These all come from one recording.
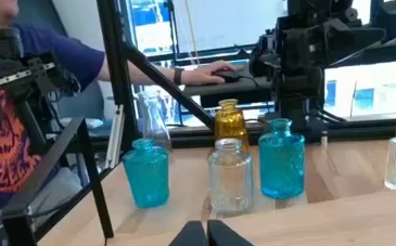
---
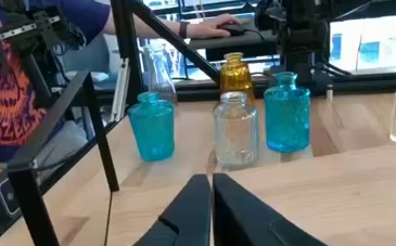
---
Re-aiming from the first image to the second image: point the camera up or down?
down
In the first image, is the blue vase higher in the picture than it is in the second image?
no
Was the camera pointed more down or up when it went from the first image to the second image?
down
